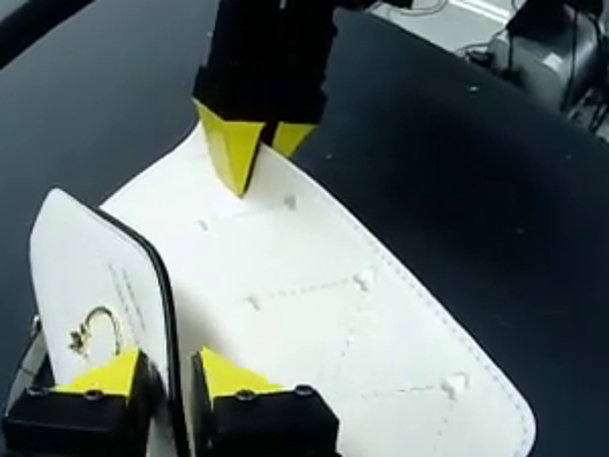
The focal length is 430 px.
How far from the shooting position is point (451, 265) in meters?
0.191

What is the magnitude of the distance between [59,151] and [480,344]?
338 millimetres

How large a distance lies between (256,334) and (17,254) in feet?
0.727

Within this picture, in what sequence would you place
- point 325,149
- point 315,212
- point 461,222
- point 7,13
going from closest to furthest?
point 315,212
point 461,222
point 325,149
point 7,13

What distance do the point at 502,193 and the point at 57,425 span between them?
0.208 metres

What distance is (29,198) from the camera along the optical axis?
29.2 centimetres

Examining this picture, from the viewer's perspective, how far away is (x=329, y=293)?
0.143 metres

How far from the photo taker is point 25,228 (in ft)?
0.897

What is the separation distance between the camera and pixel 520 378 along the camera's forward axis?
15.6cm

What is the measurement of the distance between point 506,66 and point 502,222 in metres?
0.928

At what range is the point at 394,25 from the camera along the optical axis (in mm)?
298

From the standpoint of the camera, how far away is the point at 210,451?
7.6 centimetres

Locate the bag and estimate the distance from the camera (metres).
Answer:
[333, 325], 0.139 metres

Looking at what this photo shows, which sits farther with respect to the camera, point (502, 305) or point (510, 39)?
point (510, 39)

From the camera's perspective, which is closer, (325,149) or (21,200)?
(325,149)

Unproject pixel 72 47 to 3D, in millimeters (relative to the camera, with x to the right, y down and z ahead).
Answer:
(-279, -230, 446)

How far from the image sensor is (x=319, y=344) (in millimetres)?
138

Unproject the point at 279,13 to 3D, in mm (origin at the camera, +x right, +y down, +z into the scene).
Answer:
(-5, -80, 147)
